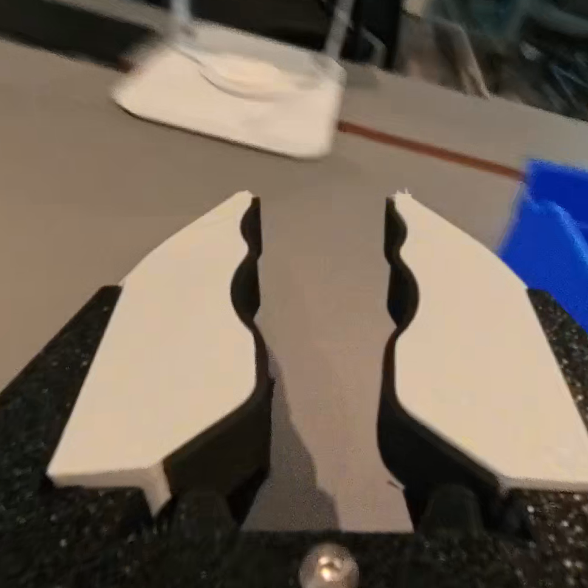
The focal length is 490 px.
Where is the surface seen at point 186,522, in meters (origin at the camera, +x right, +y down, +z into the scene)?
(-0.012, 0.026, 0.062)

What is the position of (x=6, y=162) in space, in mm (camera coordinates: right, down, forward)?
(-174, -82, 302)

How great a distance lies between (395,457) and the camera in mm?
79

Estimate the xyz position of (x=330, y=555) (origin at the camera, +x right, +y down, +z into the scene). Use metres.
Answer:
(0.004, 0.027, 0.056)

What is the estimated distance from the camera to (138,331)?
0.086 m

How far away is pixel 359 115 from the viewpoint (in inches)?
17.40

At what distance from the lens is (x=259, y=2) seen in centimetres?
132.3

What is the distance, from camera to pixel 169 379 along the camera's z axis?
0.079 m

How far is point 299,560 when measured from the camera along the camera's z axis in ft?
0.180

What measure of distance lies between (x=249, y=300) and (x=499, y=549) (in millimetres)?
65

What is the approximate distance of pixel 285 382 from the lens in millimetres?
233

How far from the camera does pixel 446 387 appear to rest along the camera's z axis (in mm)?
75

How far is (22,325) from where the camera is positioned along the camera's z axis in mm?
230
